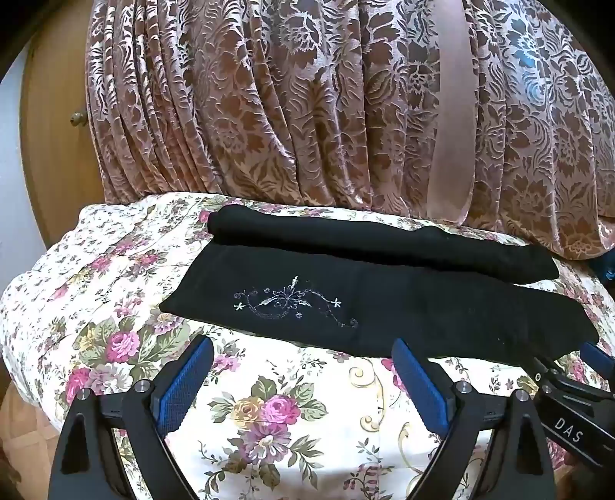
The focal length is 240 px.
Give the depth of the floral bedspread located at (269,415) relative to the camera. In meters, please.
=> 0.174 m
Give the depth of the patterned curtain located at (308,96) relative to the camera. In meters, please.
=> 0.390 m
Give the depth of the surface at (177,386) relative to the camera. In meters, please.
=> 0.070 m
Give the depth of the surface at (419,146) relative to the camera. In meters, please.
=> 0.471 m
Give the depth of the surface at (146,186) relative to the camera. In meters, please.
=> 0.563 m
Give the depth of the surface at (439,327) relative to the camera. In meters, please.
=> 0.252 m
